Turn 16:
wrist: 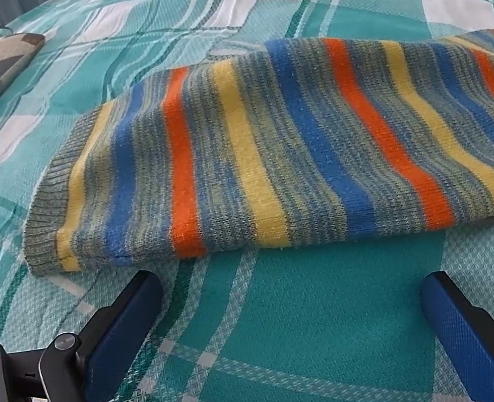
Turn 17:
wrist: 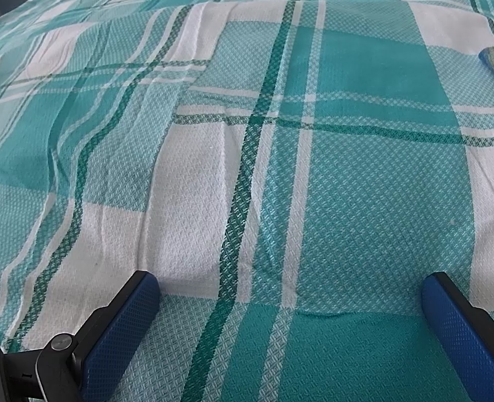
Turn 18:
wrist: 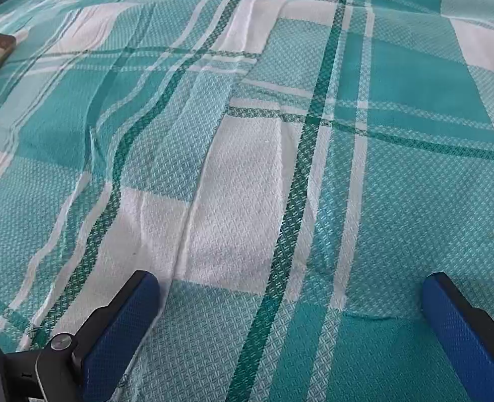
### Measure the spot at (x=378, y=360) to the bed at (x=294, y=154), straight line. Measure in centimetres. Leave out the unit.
8.1

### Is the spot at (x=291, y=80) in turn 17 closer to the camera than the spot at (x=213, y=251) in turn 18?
No.

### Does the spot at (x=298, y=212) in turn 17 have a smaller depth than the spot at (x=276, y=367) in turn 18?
No.

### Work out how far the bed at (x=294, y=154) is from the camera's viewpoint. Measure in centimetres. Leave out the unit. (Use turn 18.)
11.9

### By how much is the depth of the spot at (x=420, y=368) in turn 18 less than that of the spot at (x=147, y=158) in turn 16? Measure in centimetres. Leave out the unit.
5.5

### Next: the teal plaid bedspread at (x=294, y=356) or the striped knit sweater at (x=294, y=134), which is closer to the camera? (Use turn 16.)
teal plaid bedspread

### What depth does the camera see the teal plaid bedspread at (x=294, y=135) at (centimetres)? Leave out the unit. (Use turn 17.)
12.4

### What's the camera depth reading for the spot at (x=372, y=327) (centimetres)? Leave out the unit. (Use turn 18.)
8.3

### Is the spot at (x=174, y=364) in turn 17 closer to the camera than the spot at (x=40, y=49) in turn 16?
Yes.

